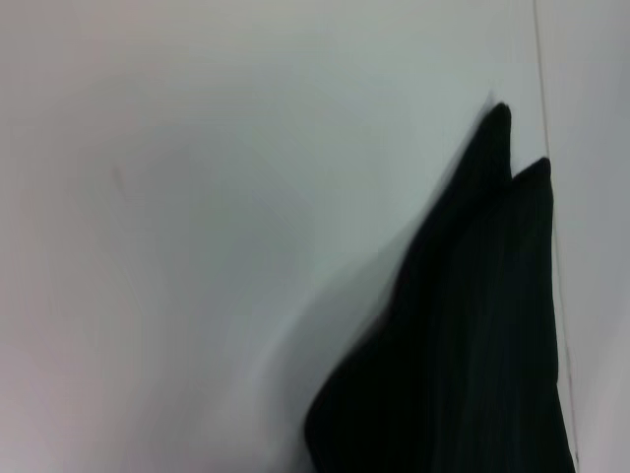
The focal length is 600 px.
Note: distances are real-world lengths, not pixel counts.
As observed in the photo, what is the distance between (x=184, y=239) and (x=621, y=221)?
55.8 cm

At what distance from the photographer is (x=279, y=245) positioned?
0.553 feet

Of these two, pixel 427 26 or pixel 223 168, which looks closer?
pixel 223 168

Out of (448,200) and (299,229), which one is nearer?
(299,229)

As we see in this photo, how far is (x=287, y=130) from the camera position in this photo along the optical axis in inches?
6.56

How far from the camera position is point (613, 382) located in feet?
2.177

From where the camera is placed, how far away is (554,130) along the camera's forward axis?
367 millimetres

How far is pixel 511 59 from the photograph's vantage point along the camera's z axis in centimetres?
29.7

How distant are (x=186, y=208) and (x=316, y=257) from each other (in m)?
0.053

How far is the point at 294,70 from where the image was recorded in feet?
0.548

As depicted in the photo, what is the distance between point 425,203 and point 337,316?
68mm

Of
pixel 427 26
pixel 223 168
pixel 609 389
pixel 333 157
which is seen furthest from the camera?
pixel 609 389

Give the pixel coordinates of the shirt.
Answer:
(472, 356)

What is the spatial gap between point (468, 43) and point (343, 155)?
10.3 cm

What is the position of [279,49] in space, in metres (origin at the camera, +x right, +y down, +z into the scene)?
(-0.008, -0.051, 0.161)

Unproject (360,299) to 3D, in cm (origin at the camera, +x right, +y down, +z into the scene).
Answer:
(1.8, 2.0, 20.7)

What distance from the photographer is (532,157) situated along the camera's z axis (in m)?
0.341

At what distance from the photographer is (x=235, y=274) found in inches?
6.20
